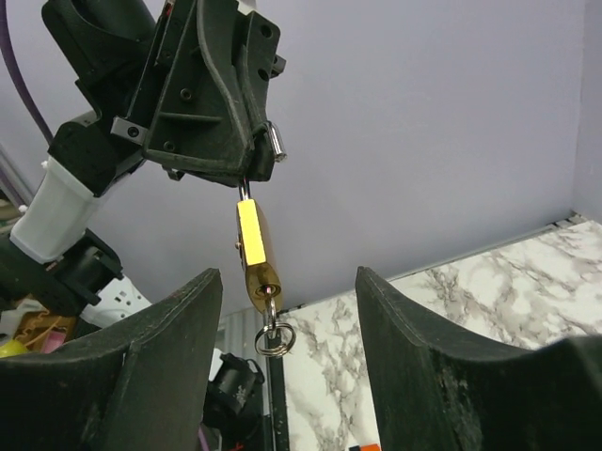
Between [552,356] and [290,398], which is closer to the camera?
[552,356]

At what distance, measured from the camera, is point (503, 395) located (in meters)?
0.04

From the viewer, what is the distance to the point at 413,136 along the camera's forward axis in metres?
0.71

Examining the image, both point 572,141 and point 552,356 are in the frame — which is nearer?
point 552,356

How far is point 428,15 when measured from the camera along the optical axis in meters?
0.61

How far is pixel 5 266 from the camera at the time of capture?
40.7cm

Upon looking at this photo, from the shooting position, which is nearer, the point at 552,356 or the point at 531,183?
the point at 552,356

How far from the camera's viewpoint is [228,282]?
81.2cm

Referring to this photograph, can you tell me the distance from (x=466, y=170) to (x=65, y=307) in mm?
732

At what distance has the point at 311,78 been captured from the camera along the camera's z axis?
0.63 metres

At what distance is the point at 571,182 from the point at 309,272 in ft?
2.02

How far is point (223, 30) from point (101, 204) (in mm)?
252

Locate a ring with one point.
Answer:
[271, 339]

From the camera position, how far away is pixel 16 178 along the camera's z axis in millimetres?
625

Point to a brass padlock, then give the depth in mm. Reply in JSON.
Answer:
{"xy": [255, 248], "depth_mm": 129}

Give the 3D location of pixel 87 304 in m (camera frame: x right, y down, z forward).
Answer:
(-0.271, 0.097, 0.459)

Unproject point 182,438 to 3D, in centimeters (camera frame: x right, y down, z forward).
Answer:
(-3.2, 5.7, 9.8)

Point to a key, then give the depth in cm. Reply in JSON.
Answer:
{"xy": [270, 306], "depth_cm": 13.7}

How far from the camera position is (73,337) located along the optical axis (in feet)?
6.10

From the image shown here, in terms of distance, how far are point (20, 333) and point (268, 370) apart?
1.89 m
